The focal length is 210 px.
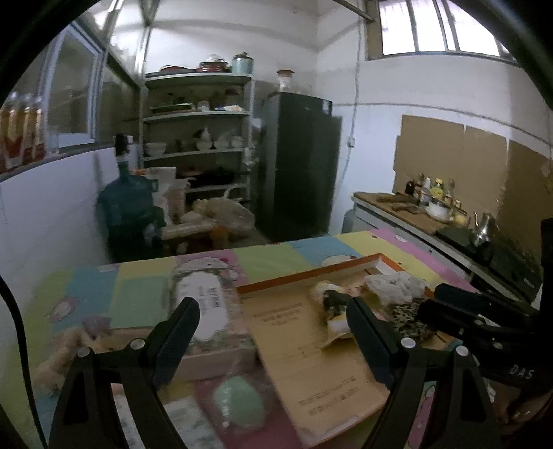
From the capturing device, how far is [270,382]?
0.540 ft

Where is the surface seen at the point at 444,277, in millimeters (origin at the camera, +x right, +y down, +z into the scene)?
(391, 83, 367)

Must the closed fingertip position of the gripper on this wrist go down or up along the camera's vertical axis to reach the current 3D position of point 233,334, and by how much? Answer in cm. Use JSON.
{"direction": "down", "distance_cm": 5.6}

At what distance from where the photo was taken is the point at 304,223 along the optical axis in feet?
7.170

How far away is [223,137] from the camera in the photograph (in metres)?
1.700

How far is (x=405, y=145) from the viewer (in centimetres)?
126.3

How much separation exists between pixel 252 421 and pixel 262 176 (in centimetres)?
207.8

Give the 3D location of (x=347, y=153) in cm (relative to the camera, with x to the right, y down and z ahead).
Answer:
(72.9, -87.1, 190.6)

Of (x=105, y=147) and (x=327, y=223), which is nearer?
(x=105, y=147)

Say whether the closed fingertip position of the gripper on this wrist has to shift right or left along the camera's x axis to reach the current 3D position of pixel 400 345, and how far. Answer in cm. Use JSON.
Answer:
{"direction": "right", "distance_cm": 5.1}

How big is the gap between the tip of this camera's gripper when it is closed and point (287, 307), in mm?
180

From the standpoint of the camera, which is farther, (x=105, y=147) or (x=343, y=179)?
(x=343, y=179)

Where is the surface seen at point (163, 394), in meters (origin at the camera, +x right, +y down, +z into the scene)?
(-0.120, 0.165, 0.160)

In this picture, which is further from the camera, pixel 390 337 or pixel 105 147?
pixel 105 147

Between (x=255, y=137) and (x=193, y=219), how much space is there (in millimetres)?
1351

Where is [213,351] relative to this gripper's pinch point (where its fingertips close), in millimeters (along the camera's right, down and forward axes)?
(-56, 66, 40)

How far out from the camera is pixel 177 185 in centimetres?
122.2

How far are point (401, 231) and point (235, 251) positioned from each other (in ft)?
2.896

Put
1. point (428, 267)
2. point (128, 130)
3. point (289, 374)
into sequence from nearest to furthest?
point (289, 374) → point (428, 267) → point (128, 130)

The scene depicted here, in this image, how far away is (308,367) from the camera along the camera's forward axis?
0.688 ft

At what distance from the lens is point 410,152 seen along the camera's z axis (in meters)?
1.240

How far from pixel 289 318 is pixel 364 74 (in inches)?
84.83

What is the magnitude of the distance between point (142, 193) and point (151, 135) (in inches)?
48.82

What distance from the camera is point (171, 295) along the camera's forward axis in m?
0.232

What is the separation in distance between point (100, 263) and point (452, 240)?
1471mm

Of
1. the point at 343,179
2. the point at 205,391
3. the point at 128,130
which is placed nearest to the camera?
the point at 205,391

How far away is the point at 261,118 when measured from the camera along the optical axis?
6.363 ft
